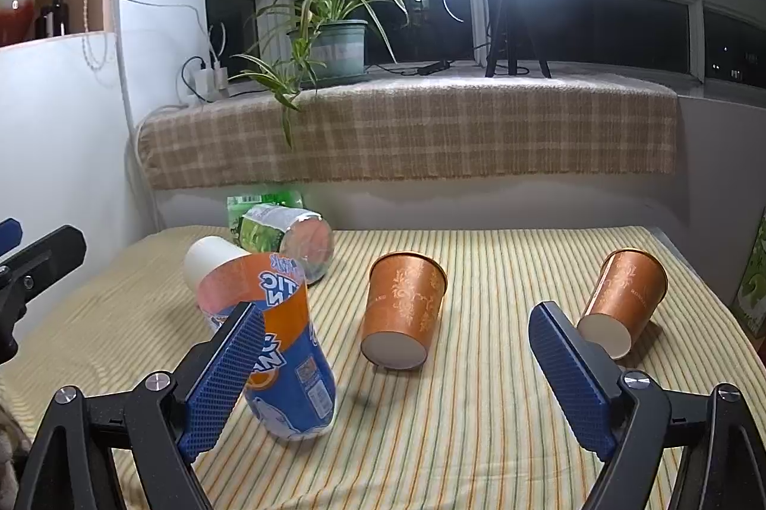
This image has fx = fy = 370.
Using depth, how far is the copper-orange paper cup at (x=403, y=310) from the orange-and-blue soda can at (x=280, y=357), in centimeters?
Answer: Approximately 11.2 cm
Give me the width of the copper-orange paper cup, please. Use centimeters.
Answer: Approximately 5.9 cm
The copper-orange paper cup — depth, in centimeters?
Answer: Approximately 26.9 cm
